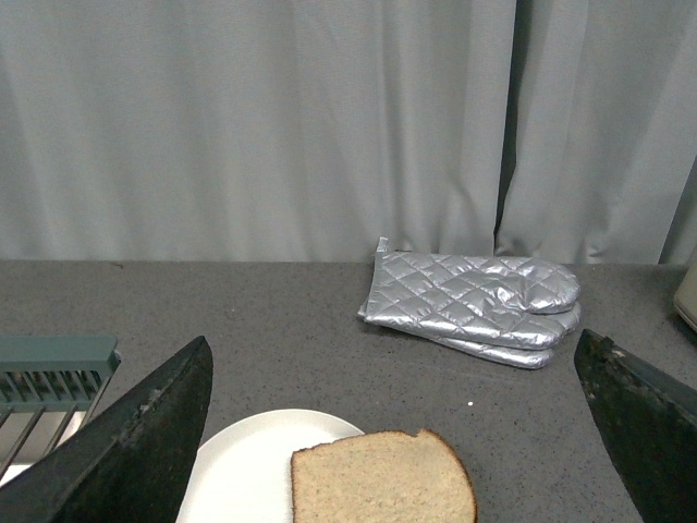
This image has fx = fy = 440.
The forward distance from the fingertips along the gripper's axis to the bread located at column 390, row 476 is 5 in.
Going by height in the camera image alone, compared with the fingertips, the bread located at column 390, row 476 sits lower.
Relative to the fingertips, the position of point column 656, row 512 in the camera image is lower.
